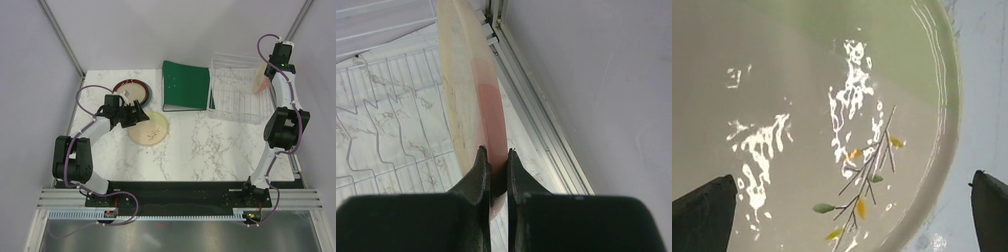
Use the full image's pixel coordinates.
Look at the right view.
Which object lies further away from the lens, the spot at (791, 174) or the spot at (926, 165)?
the spot at (926, 165)
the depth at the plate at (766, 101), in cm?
20.8cm
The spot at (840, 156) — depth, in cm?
23.8cm
